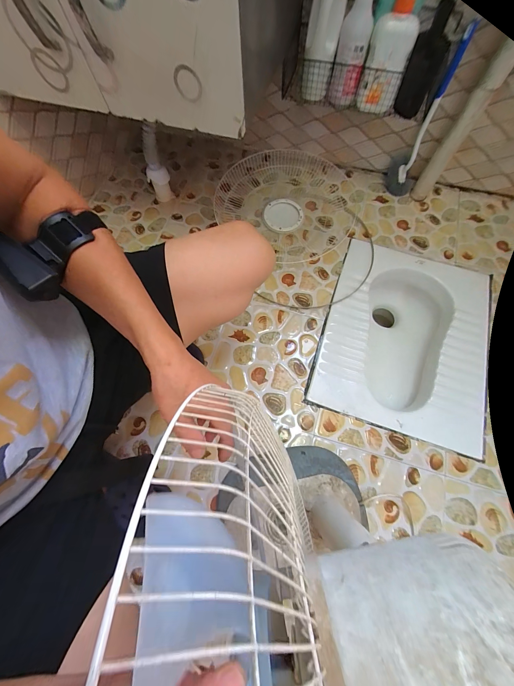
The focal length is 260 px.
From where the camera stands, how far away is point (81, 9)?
377 mm

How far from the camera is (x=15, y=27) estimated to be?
443mm

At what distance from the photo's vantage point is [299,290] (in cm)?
74.8

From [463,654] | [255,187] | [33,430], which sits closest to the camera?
[463,654]

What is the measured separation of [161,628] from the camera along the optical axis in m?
0.17

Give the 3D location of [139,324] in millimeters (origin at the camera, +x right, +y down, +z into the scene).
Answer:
(-118, -19, 263)

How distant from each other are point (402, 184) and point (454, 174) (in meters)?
0.15

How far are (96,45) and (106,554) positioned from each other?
2.429ft

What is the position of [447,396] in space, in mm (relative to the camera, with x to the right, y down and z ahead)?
(476, 134, 651)

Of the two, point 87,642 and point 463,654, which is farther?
point 87,642

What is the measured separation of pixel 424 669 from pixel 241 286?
15.14 inches

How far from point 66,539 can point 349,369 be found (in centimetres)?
61.4

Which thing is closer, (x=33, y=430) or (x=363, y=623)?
(x=363, y=623)

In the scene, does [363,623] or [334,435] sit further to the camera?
[334,435]

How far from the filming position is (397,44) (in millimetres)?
529

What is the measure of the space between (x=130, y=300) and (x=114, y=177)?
933 mm

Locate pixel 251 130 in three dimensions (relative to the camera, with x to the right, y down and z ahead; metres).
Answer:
(-0.020, -0.729, 0.896)

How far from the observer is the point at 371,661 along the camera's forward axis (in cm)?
15.4

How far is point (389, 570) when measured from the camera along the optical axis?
0.613 ft

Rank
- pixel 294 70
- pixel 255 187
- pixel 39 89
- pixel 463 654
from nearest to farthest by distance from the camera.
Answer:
pixel 463 654 → pixel 39 89 → pixel 294 70 → pixel 255 187

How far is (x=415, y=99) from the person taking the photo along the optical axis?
579 mm

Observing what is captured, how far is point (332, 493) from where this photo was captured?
1.736 ft

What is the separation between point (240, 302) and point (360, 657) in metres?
0.38
